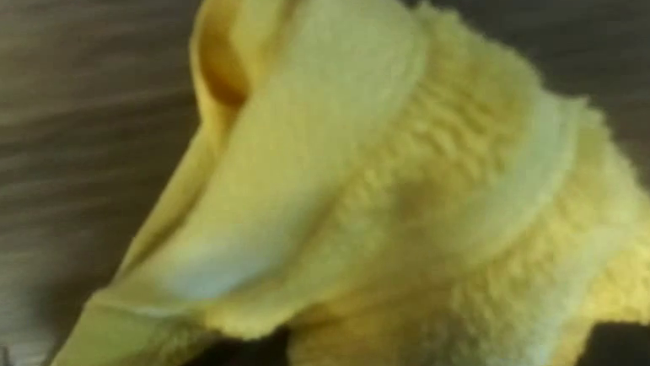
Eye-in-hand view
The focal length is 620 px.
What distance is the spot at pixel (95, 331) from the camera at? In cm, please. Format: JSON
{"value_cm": 12.1}

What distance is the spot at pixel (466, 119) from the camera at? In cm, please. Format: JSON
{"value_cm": 10.9}

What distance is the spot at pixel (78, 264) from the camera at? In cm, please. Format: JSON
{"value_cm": 13.1}

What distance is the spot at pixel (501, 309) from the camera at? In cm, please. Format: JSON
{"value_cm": 11.9}

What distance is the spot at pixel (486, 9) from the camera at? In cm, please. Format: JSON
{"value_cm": 10.7}

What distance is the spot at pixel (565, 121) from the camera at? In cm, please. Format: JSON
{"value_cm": 11.4}

